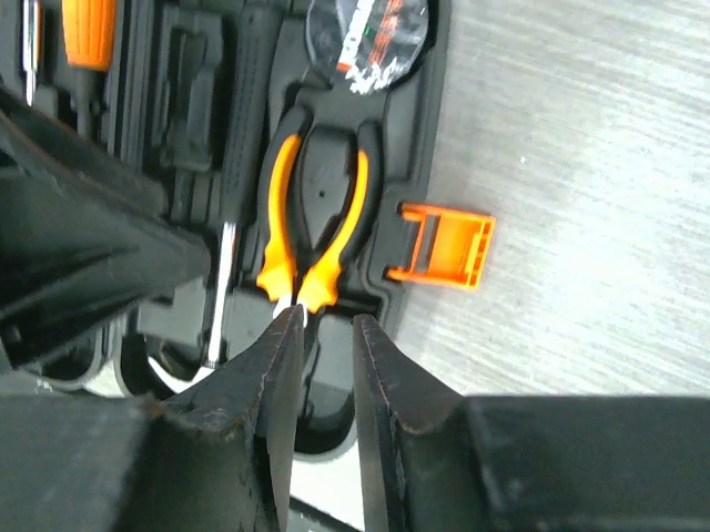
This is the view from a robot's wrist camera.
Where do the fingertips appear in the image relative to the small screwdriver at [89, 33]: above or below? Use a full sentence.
In the image, the fingertips are below the small screwdriver at [89, 33].
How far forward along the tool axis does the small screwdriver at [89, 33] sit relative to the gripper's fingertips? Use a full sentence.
The forward offset of the small screwdriver at [89, 33] from the gripper's fingertips along the gripper's pointing direction is 0.154 m.
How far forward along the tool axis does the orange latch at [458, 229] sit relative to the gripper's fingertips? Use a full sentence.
The forward offset of the orange latch at [458, 229] from the gripper's fingertips along the gripper's pointing direction is 0.083 m.
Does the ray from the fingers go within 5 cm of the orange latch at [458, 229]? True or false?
false
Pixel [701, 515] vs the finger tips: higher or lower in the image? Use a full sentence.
Pixel [701, 515] is lower in the image.
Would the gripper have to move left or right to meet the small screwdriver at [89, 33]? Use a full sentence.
In the photo, the small screwdriver at [89, 33] is found to the left of the gripper.
